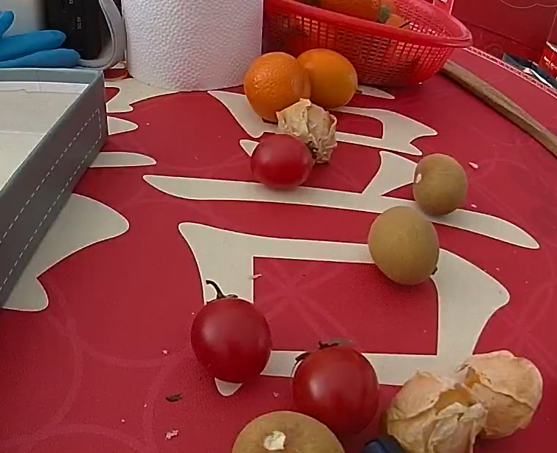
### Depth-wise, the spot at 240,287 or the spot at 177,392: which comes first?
spot at 177,392

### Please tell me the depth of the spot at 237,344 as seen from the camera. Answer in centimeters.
11.3

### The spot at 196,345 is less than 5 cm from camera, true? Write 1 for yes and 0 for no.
0

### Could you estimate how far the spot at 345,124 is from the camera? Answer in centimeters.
24.3

